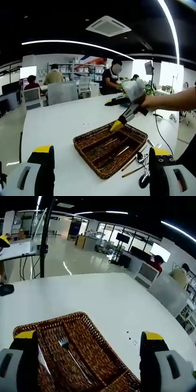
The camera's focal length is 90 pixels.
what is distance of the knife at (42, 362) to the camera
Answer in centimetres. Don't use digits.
seventeen centimetres
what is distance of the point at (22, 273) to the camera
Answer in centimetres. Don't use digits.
one hundred fifty-seven centimetres
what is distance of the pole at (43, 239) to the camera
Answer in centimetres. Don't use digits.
forty-five centimetres
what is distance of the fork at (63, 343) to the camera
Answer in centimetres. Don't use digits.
twenty-four centimetres
